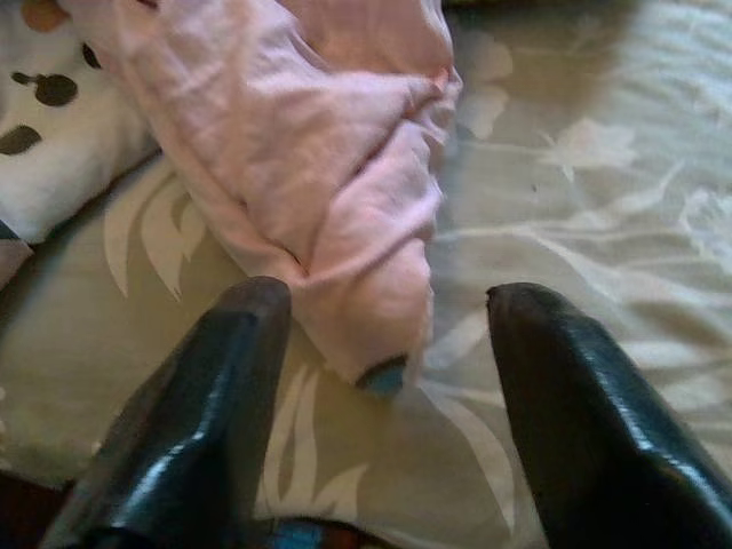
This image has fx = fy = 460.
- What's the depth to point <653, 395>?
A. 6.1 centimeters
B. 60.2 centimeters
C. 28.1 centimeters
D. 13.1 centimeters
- A. 6.1 centimeters
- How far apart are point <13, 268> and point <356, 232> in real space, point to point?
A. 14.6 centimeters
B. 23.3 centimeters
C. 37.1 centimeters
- A. 14.6 centimeters
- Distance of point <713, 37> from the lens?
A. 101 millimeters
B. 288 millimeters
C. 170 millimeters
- B. 288 millimeters
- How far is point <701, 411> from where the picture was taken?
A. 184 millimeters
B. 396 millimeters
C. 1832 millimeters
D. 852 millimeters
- A. 184 millimeters
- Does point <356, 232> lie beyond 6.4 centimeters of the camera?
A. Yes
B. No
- A. Yes
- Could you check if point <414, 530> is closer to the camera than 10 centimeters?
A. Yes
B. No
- B. No
